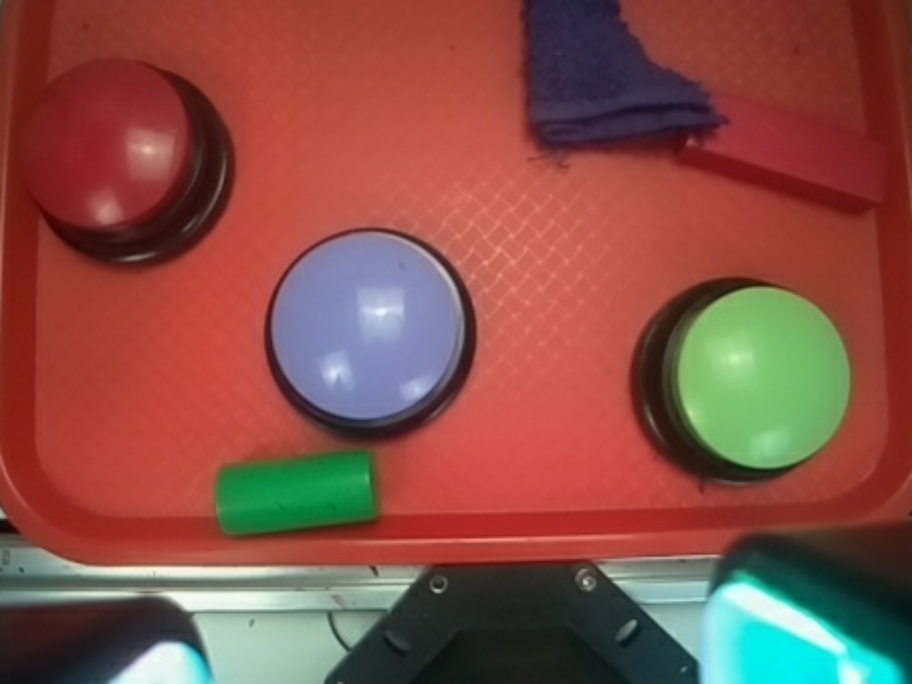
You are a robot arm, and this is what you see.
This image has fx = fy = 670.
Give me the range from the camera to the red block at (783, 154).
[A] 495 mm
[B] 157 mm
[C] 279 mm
[C] 279 mm
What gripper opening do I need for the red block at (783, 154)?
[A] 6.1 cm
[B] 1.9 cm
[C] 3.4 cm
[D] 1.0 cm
[C] 3.4 cm
